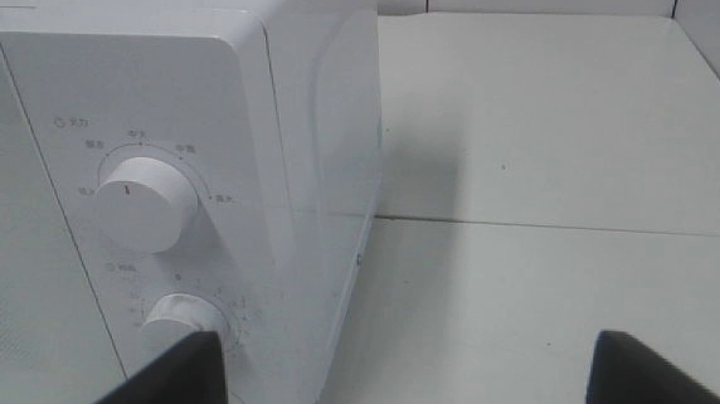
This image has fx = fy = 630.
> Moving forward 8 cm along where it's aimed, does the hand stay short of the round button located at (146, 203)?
Yes.
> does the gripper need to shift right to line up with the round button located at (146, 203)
No.
